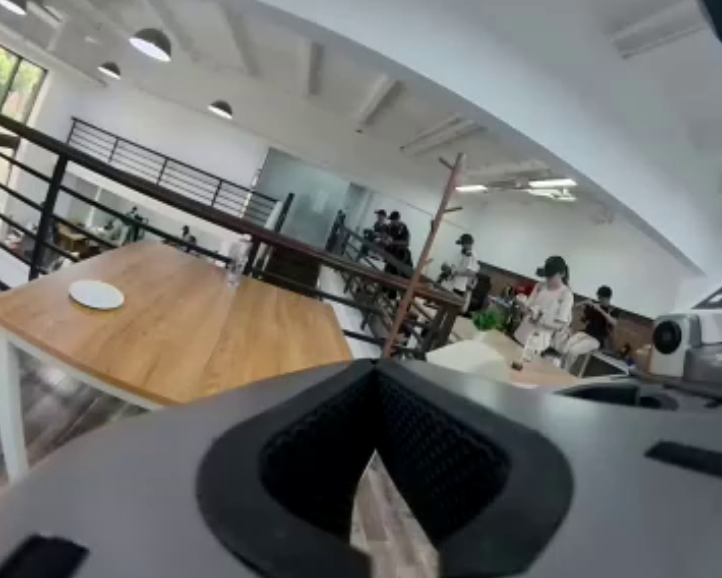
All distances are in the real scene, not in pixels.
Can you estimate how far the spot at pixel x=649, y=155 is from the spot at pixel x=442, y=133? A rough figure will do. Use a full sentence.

The real-world distance between the spot at pixel x=442, y=133 and the spot at pixel x=649, y=155 is approximately 359 centimeters.

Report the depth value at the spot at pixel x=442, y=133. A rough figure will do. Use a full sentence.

Along the camera's viewing axis, the spot at pixel x=442, y=133 is 489 centimeters out.

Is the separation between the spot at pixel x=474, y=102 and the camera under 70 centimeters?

No.

